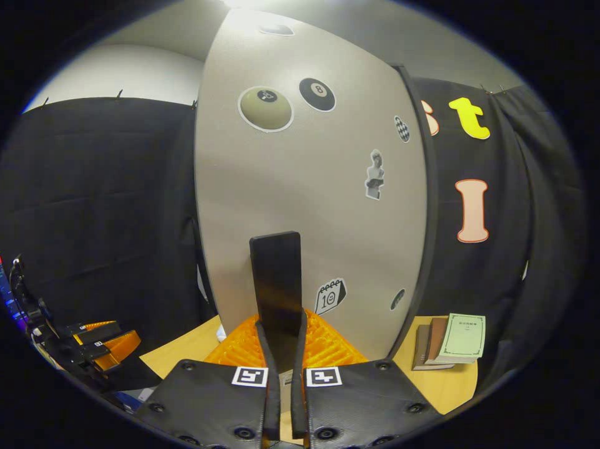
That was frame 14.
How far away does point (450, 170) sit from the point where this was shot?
60 centimeters from the camera.

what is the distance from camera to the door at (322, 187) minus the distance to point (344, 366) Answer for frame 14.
The door at (322, 187) is farther by 8 centimeters.

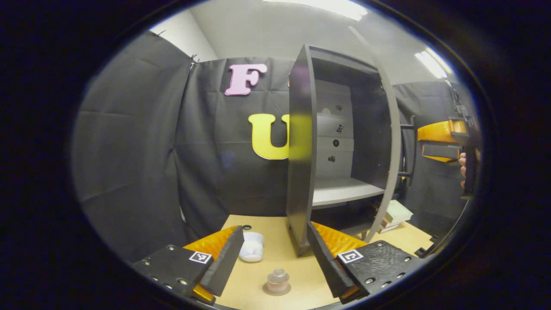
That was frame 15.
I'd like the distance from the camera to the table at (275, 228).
Maybe 74 centimeters.

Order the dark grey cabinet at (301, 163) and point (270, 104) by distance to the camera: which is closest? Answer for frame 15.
The dark grey cabinet at (301, 163) is nearer the lens.

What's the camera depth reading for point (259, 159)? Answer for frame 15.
86 centimeters from the camera.

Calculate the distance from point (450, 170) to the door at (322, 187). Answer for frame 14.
roughly 77 centimeters

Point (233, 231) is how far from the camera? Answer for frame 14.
11 centimeters.

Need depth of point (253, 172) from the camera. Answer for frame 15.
About 86 centimeters.

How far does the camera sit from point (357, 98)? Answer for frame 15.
That's 64 centimeters.

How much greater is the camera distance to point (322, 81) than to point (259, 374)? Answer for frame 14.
Around 7 centimeters, I think.

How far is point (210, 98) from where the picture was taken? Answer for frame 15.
Point (210, 98) sits about 80 centimeters away.

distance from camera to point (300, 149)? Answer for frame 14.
Roughly 13 centimeters from the viewpoint.

